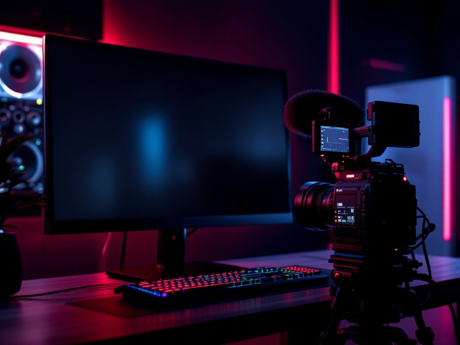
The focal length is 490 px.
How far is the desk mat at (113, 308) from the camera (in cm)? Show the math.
Edge pixels: (66, 303), (160, 311)
True size ≈ 15.6 cm
Size in the image = √((160 − 66)² + (311 − 303)²) = 94 px
Depth = focal length × true size ÷ size in the image = 490 × 15.6 ÷ 94 = 81.3 cm
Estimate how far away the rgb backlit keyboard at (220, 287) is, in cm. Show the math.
Edge pixels: (123, 297), (324, 272)
True size ≈ 37.5 cm
Size in the image = √((324 − 123)² + (297 − 272)²) = 203 px
Depth = focal length × true size ÷ size in the image = 490 × 37.5 ÷ 203 = 90.5 cm
